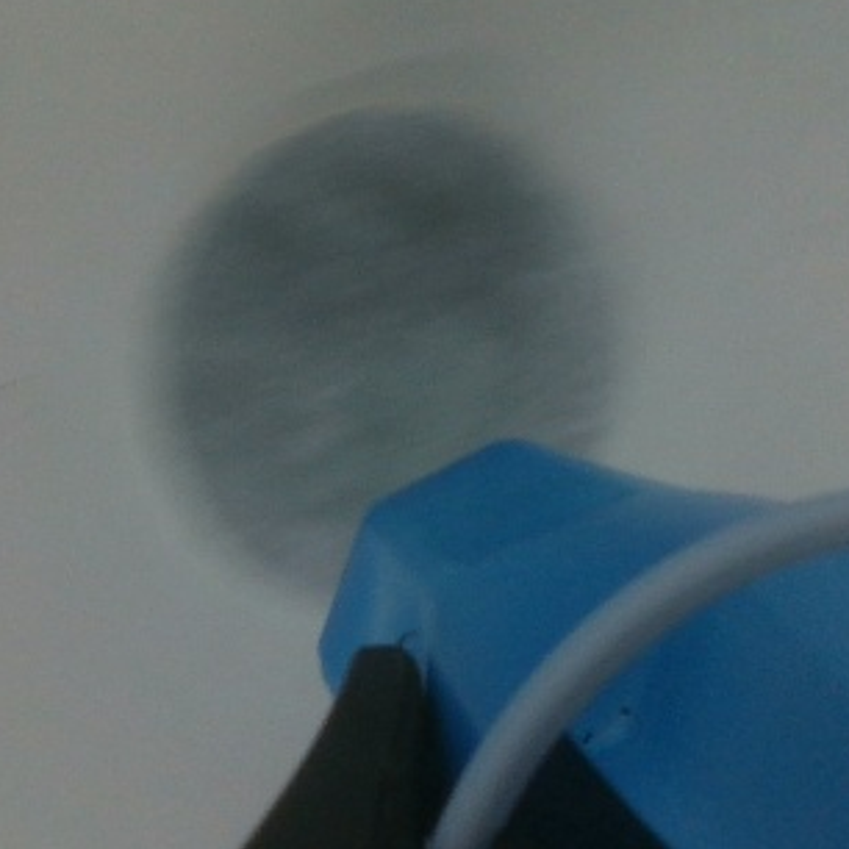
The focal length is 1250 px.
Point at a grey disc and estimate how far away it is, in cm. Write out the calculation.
Position in the image: (384, 337)
Endpoints: (166, 440), (579, 216)
Span in the image = √((579 - 166)² + (440 - 216)²) = 470 px
True span ≈ 8.7 cm
Distance = focal length × true span / span in the image = 1250 × 8.7 / 470 = 23.1 cm
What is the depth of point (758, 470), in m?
0.251
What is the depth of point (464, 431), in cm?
22.7
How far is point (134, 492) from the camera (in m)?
0.216
